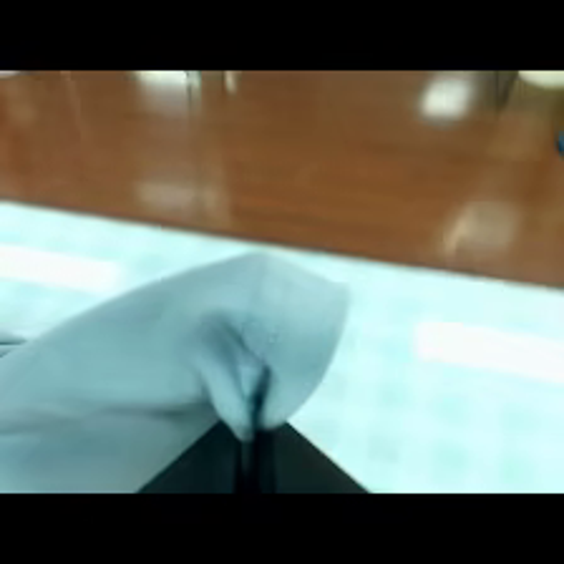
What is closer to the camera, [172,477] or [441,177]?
[172,477]

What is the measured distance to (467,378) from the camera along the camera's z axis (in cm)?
75.7

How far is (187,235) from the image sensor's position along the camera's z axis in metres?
0.937

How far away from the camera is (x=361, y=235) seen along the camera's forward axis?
92.3 cm

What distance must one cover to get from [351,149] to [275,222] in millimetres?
232

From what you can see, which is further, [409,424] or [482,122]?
[482,122]

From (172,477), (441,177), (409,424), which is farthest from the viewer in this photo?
(441,177)

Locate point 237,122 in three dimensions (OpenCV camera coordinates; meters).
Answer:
(-0.013, -0.370, 1.115)

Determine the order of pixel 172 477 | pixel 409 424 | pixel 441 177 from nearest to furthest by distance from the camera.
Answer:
pixel 172 477 → pixel 409 424 → pixel 441 177

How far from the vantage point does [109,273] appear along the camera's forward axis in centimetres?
89.1

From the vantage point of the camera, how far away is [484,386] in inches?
29.57

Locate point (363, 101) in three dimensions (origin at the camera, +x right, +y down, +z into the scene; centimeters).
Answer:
(23.4, -41.7, 113.9)

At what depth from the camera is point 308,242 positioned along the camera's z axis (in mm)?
916

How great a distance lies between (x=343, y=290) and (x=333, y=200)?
0.650 feet

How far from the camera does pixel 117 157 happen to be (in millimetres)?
1062

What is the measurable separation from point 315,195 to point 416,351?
0.340 meters

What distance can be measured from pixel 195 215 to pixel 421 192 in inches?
15.13

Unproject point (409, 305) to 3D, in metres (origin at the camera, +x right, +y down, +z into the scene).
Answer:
(0.237, -0.011, 0.833)

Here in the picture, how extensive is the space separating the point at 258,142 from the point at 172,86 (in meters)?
0.261

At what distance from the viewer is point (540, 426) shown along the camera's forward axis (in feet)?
2.347

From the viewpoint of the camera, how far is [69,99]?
1.181m

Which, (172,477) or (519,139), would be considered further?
(519,139)

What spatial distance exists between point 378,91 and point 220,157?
1.206ft
